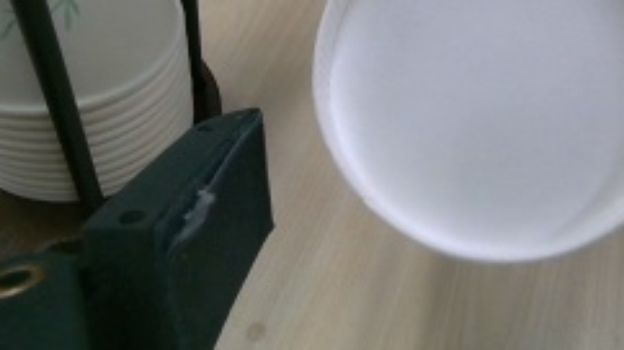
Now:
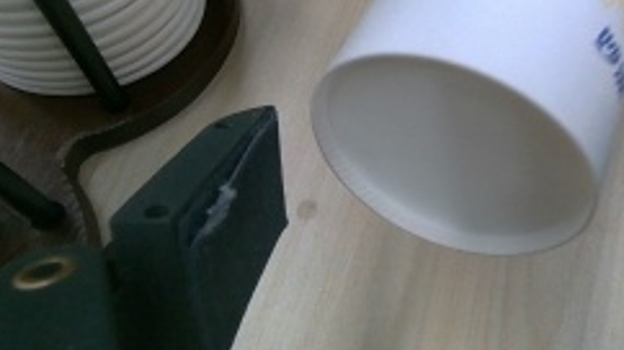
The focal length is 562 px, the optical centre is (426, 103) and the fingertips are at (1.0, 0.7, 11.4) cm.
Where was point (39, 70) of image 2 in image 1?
[33, 178]
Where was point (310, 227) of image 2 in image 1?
out of view
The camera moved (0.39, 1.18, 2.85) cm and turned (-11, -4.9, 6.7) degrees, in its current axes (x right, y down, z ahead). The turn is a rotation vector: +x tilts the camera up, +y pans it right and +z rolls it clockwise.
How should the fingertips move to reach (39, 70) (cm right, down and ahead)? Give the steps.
Same point in image 1: (33, 178)
Lens distortion: small
Without the rotation = (33, 178) rotated by (11, 4.9, -6.7) degrees = (110, 108)
Shift in x = 110 − 39 = 71 px
Pixels from centre = 110 − 426 = -316 px
Depth = (focal length × move right − pixels from centre × move ahead) ÷ shift = (562 × 0.39 − (-316) × 2.85) ÷ 71 = (219.18 − (-900.6)) ÷ 71 = 1119.78 ÷ 71 = 15.8 cm
Right of the camera = (x − centre x) × depth ÷ focal length = (39 − 426) × 15.8 ÷ 562 = -10.9 cm
Down from the camera = (y − centre y) × depth ÷ focal length = (70 − 103) × 15.8 ÷ 562 = -0.9 cm
Offset = (right, down, depth) − fingertips = (-10.9, -0.9, 15.8) − (1.0, 0.7, 11.4) = (-11.9, -1.6, 4.4) cm
Would closing now pinch that exact spot? no
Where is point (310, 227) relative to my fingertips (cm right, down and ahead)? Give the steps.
Same point in image 1: out of view, so can't triangulate
Depth ≈ 17.3 cm
Right of the camera = (x − centre x) × depth ÷ focal length = (310 − 426) × 17.3 ÷ 562 = -3.6 cm
Down from the camera = (y − centre y) × depth ÷ focal length = (227 − 103) × 17.3 ÷ 562 = 3.8 cm
Offset = (right, down, depth) − fingertips = (-3.6, 3.8, 17.3) − (1.0, 0.7, 11.4) = (-4.6, 3.1, 5.9) cm
Would closing now pinch that exact spot? no
